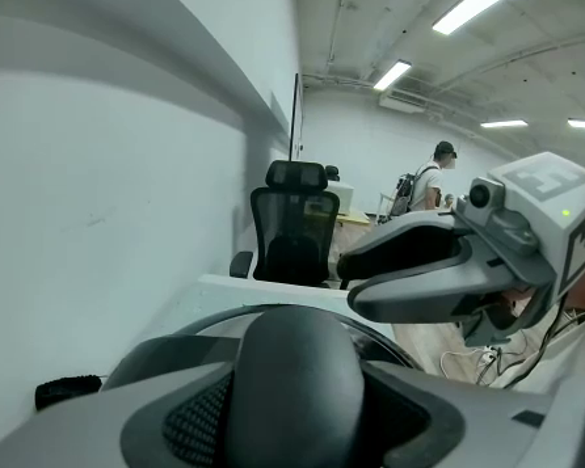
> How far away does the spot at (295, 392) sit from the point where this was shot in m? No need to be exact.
Roughly 0.07 metres from the viewpoint.
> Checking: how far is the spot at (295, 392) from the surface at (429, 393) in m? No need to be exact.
Roughly 0.06 metres in a straight line.
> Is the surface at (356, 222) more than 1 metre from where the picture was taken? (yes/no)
yes
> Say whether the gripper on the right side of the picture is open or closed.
The gripper on the right looks slightly open, with a narrow gap between its jaws.
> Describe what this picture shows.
A wide-angle view of a white-walled room shows grey and black robot parts in the foreground, a black office chair beyond a light-coloured surface, and a person wearing a cap and backpack in the background.
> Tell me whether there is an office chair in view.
Yes, there is a black office chair in view.
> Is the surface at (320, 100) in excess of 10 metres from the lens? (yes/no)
no
